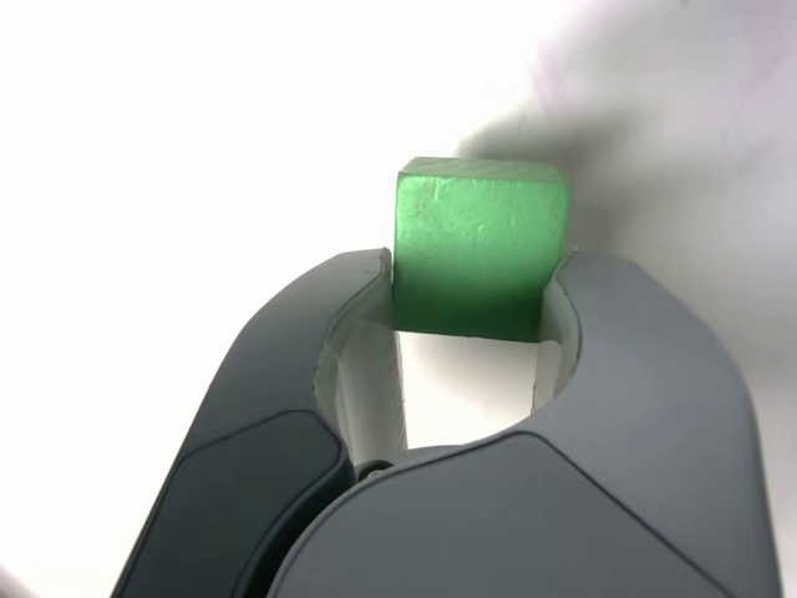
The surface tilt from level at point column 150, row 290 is 0 deg.
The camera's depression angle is 60 deg.
